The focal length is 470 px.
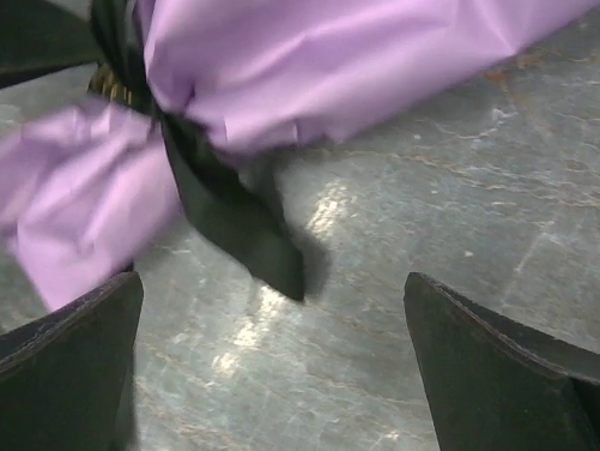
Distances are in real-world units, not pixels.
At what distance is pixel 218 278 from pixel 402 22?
16.4 centimetres

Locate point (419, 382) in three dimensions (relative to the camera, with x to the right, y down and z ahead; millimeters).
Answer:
(58, 76, 231)

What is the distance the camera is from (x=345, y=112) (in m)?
0.190

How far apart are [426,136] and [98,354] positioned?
185mm

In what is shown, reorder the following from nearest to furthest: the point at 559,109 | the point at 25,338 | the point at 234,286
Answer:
1. the point at 25,338
2. the point at 559,109
3. the point at 234,286

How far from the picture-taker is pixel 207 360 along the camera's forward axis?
0.868 ft

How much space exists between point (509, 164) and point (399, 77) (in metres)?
0.083

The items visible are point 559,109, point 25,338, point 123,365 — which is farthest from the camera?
point 559,109

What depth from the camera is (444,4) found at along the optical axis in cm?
16.6

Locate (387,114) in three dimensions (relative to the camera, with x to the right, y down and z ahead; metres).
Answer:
(0.036, -0.045, 0.193)

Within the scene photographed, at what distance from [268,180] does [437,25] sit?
123 millimetres

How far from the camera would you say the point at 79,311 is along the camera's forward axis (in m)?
0.108

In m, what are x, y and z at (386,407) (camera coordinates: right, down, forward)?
(0.043, 0.090, 0.235)

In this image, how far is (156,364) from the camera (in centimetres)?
27.4

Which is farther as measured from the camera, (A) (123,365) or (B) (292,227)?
(B) (292,227)

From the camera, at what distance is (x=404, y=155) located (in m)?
0.241

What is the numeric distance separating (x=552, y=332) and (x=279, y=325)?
13.1 cm

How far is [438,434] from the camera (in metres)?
0.124

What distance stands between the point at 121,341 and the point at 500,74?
8.15 inches

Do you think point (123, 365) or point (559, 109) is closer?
point (123, 365)

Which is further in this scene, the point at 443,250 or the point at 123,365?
the point at 443,250

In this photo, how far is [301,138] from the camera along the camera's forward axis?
205 mm

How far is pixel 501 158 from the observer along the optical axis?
0.745 ft
